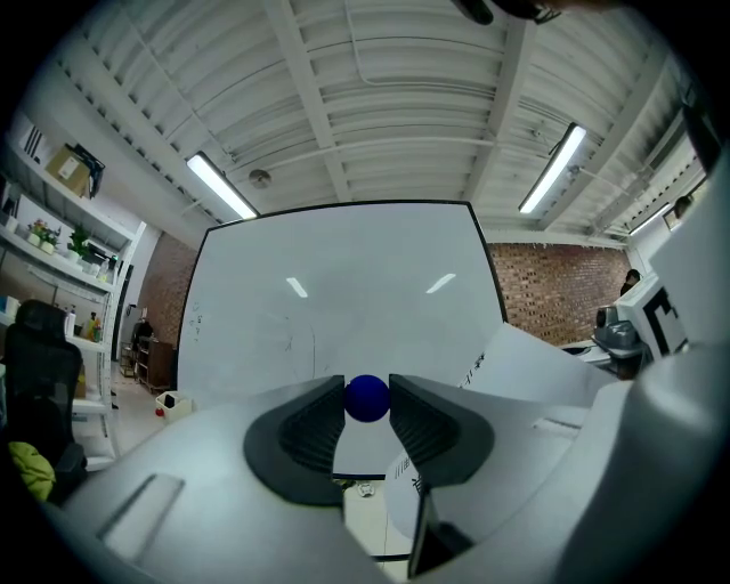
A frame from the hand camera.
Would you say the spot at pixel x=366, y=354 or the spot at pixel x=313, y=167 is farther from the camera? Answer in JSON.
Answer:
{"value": "spot at pixel x=313, y=167"}
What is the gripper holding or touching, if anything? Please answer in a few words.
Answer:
A small, round, dark blue object.
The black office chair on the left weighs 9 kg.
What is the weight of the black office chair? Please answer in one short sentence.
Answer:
The black office chair weighs 9 kg.
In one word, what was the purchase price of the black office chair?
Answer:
Unknown
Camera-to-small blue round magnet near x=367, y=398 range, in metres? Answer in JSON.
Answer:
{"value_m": 0.095}
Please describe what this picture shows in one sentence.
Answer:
A wide-angle view from a gripper shows a room with a large whiteboard, brick walls, a white ceiling with strip lights, shelves and a black office chair.
